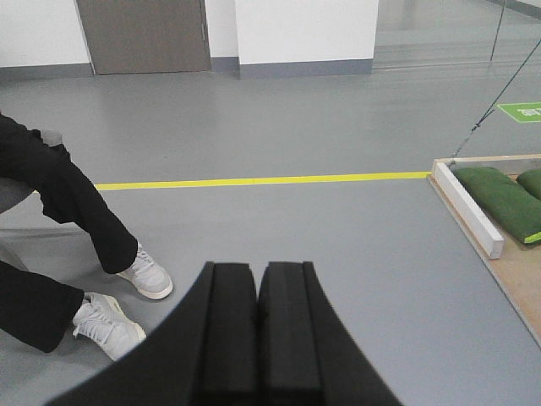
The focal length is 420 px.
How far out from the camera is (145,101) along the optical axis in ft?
9.164

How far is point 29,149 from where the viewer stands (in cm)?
101.9

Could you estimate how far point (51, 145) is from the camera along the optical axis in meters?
1.241

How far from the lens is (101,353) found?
115.2 cm

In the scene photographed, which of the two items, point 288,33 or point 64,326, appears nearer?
point 64,326

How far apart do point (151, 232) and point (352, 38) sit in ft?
6.793

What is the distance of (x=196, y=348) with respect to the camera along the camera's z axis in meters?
0.091

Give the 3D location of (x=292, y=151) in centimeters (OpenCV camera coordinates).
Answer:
(16.2, -16.5, 209.8)

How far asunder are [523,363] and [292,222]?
82.4 centimetres

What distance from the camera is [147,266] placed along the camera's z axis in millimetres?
1324

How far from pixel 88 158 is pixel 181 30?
1453 mm

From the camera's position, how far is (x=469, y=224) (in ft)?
4.869

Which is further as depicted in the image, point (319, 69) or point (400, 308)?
point (319, 69)

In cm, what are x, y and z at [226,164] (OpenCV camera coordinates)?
(-16.2, -9.8, 202.0)

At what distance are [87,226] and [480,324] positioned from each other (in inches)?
43.56

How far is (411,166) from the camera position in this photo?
6.290 ft

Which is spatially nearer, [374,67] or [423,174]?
[423,174]

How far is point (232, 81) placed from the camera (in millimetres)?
3057

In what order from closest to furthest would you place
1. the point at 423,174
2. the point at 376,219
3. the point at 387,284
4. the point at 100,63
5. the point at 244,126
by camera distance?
the point at 387,284 → the point at 376,219 → the point at 423,174 → the point at 244,126 → the point at 100,63

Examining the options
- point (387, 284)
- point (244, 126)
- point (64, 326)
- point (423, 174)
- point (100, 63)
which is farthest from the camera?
point (100, 63)

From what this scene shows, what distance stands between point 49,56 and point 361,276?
9.880 ft

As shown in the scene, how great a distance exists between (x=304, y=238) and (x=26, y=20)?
2842 millimetres

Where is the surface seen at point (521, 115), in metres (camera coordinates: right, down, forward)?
(1.445, -0.384, 2.341)
